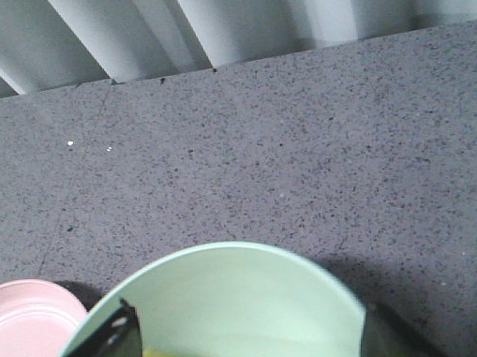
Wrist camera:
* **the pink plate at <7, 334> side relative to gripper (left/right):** Left
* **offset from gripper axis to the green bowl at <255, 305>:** 0.008 m to the right; 0.082 m down
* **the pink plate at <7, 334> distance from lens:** 0.392 m
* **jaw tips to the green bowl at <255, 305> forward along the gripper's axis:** 0.145 m
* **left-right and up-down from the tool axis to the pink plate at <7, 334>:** 0.198 m to the left; 0.164 m down
